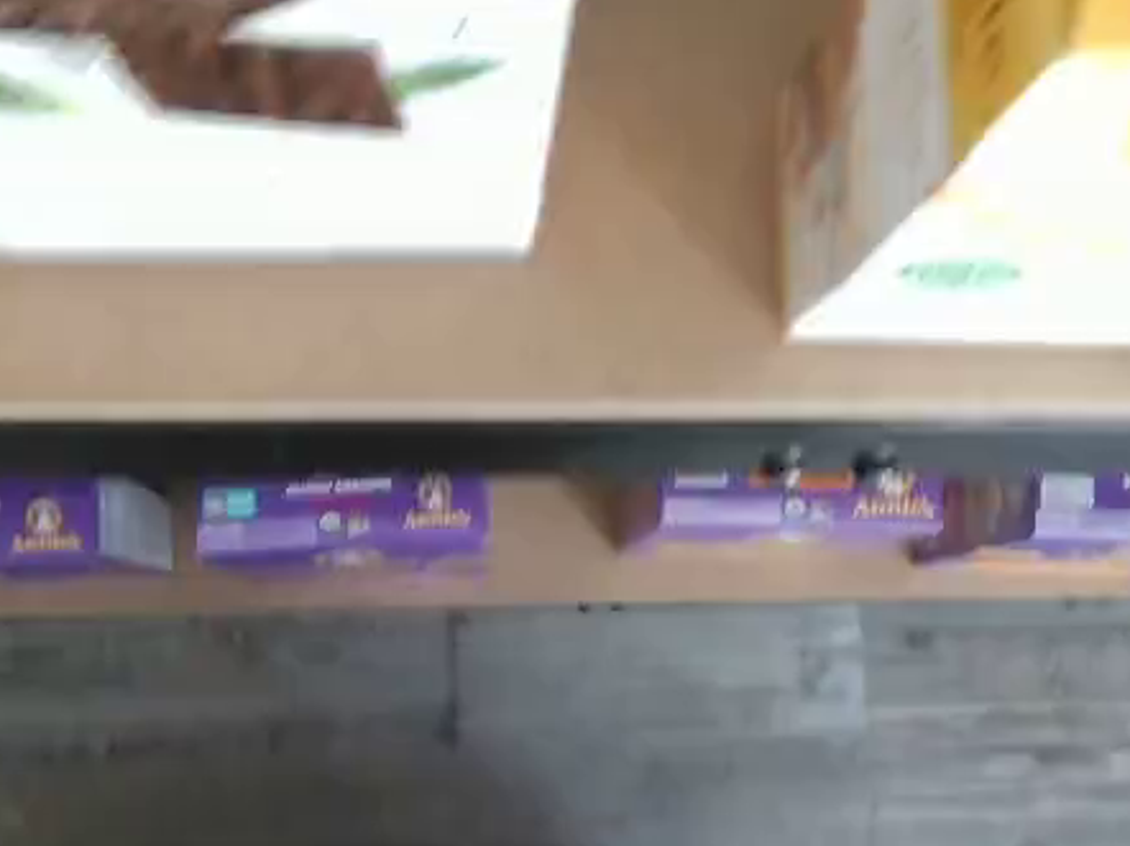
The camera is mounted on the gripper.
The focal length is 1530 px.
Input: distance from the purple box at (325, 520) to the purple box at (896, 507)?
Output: ~0.277 m.
